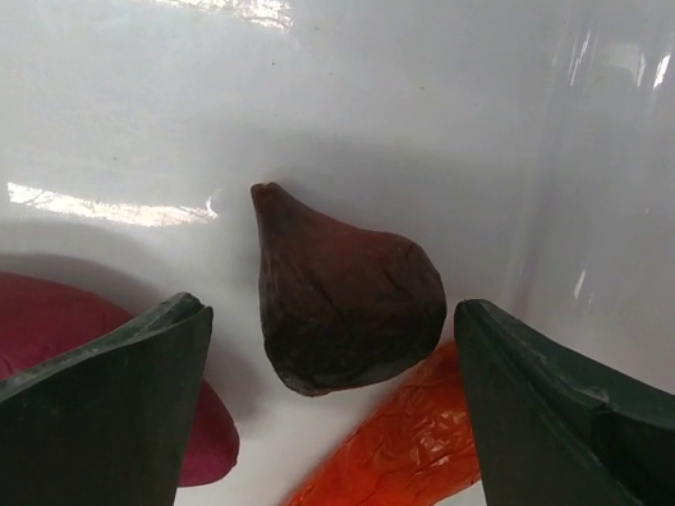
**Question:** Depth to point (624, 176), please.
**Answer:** 0.16 m.

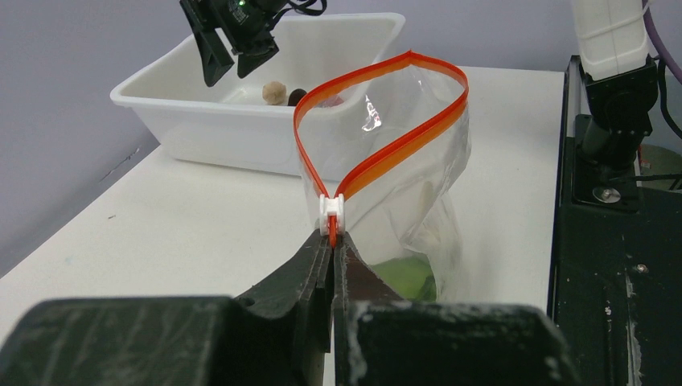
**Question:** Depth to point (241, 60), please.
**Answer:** 0.54 m.

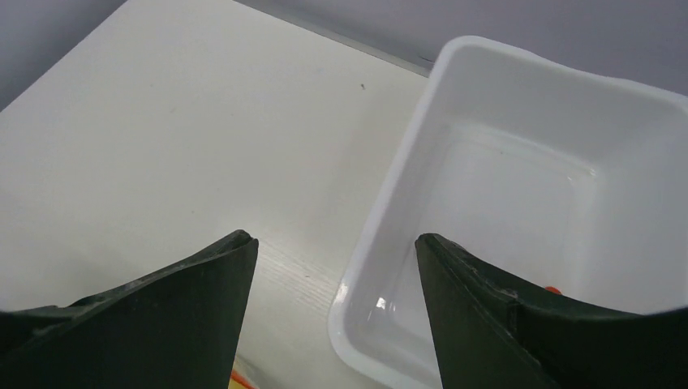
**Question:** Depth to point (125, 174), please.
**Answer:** 0.54 m.

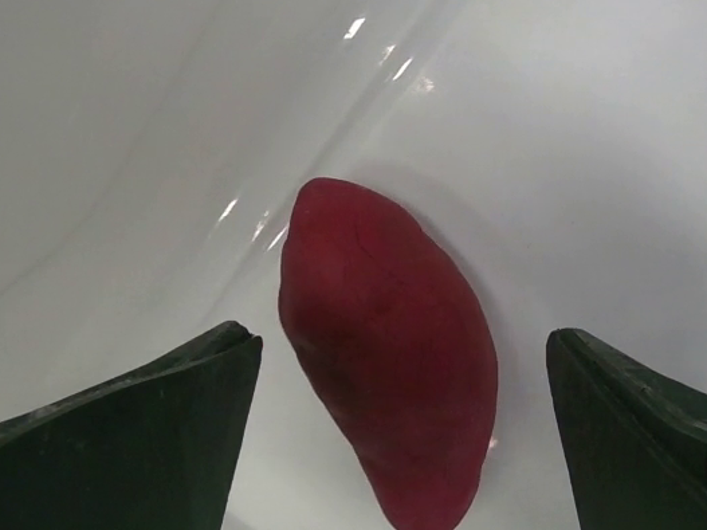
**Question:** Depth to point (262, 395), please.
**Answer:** 0.21 m.

